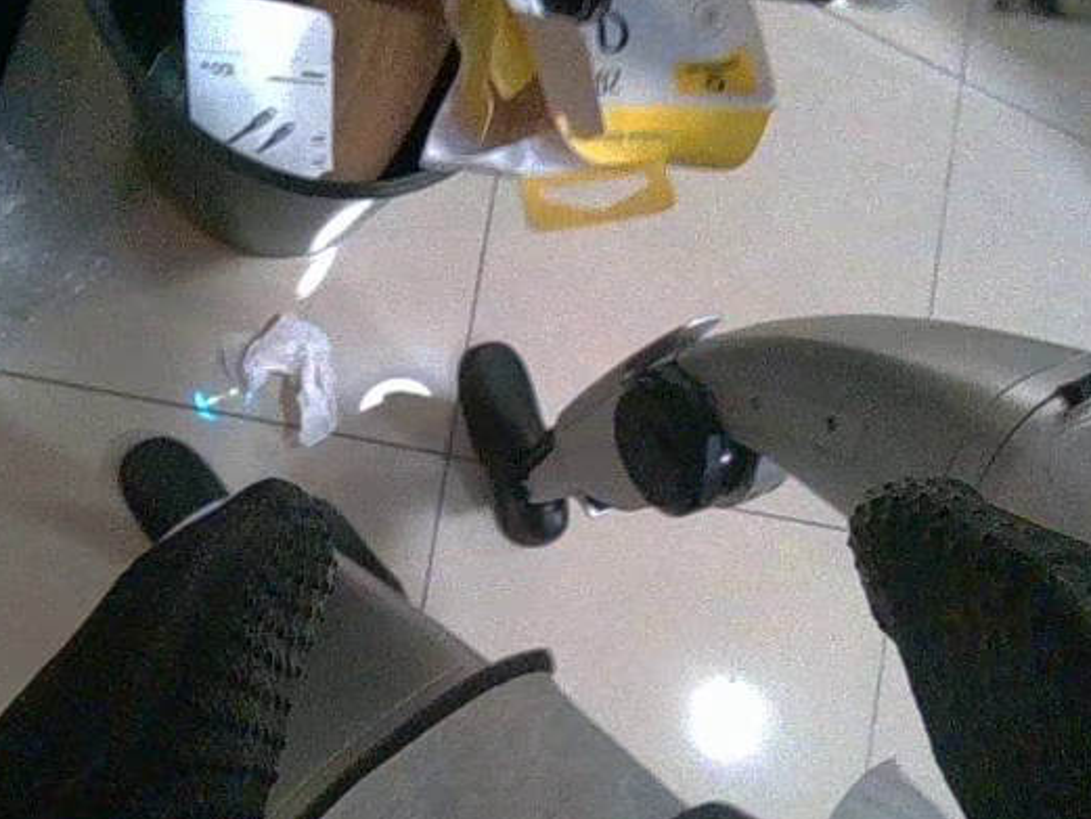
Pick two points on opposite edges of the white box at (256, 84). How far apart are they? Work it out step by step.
True size ~ 8.7 cm
Endpoints: (187, 84), (331, 84)
Apparent size = 331 - 187 = 144 px
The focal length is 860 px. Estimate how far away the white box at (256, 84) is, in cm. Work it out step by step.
Depth = focal length * true size / apparent size = 860 * 8.7 / 144 = 52.0 cm
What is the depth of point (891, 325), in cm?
31.3
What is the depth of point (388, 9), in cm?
55.3
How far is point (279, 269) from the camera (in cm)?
64.0
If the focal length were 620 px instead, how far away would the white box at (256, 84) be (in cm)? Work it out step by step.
Depth = focal length * true size / apparent size = 620 * 8.7 / 144 = 37.5 cm
